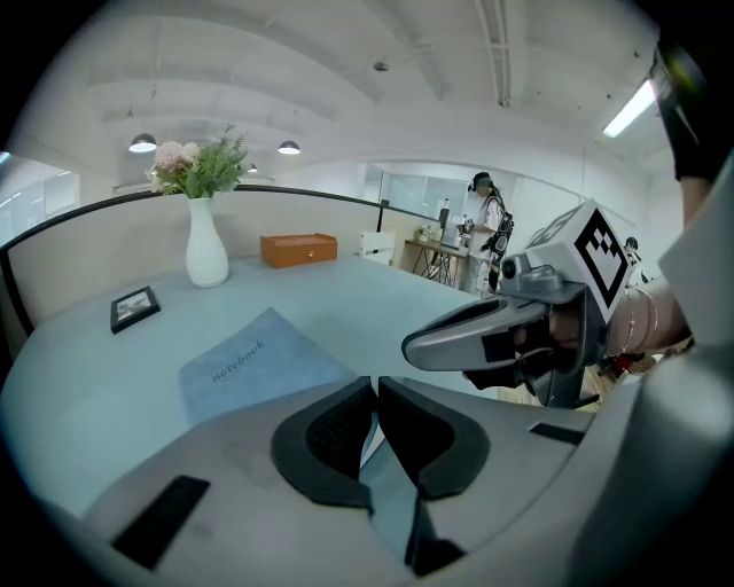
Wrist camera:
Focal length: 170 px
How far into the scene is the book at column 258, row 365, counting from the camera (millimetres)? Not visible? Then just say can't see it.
It's about 177 mm away.
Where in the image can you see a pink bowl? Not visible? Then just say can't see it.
can't see it
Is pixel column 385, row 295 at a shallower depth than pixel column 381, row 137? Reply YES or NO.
YES
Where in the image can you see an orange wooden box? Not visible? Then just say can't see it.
column 299, row 248
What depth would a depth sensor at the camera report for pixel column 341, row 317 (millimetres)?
315 mm or so.
